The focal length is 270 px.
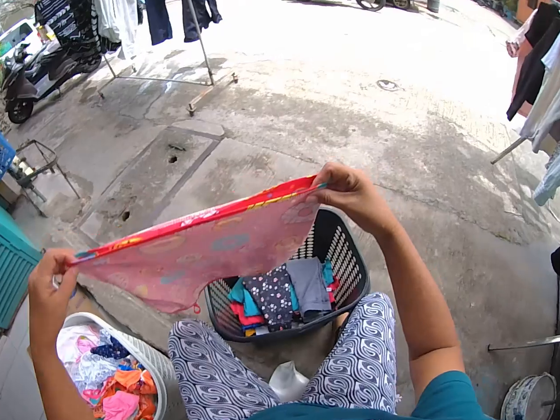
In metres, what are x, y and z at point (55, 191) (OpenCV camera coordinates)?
(-1.407, -0.149, 1.291)

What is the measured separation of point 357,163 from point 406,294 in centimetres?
128.2

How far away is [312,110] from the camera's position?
5.898 ft

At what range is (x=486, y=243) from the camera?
1.126m

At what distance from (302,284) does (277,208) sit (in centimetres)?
60.2

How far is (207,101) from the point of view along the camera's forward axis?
1.931 metres

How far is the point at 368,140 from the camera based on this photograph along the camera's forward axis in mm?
1629

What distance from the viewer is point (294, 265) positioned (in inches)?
37.29

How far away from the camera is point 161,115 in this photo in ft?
6.254

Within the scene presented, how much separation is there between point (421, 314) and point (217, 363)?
402 millimetres

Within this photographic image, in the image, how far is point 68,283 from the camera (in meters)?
0.236

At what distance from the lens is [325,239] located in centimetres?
92.8

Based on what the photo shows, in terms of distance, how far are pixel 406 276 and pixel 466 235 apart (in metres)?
1.192

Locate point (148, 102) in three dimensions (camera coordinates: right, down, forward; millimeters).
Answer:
(-1143, -998, 2107)

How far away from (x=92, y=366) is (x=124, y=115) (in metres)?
2.137

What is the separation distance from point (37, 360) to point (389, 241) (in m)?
0.470

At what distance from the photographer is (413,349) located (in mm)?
310

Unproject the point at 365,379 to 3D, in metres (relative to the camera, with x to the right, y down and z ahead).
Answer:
(0.179, 0.324, 0.440)
